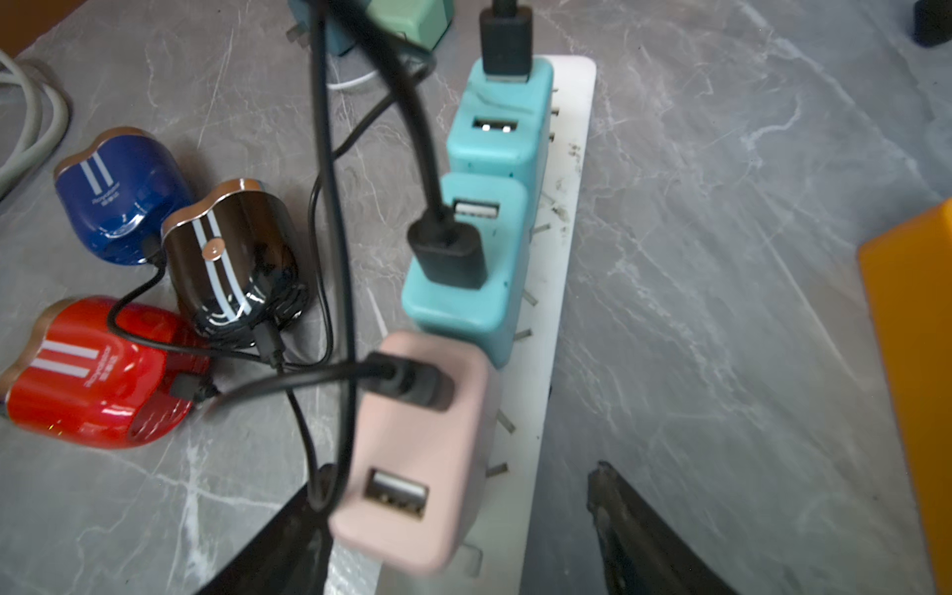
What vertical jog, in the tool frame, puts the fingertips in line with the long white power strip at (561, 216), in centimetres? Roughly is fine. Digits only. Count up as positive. 5
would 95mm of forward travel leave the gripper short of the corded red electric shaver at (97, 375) No.
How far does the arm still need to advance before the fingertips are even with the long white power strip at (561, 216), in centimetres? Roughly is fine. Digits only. 7
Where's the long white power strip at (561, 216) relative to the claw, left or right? right
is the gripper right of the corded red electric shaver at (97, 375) Yes.
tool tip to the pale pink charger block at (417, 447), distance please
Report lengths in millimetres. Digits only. 39
